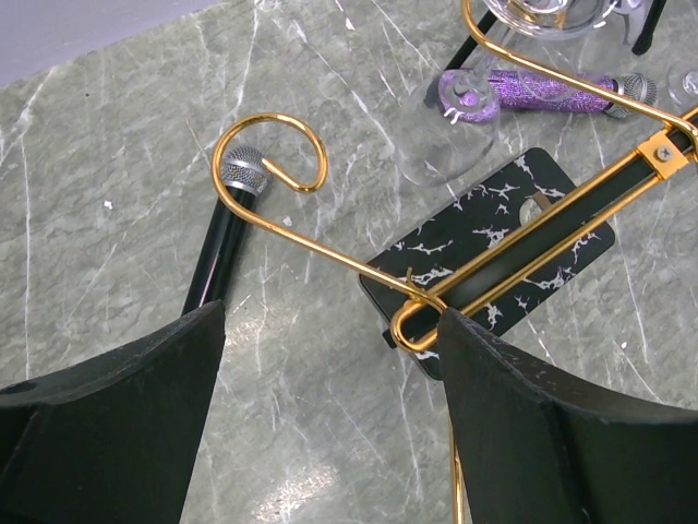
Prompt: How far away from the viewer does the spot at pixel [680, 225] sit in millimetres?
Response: 508 millimeters

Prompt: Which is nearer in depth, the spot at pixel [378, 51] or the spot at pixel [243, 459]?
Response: the spot at pixel [243, 459]

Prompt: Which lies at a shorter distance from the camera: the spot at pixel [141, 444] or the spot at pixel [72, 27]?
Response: the spot at pixel [141, 444]

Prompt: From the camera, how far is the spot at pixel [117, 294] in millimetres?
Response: 425 millimeters

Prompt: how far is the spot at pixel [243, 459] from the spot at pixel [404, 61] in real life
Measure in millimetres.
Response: 471 millimeters

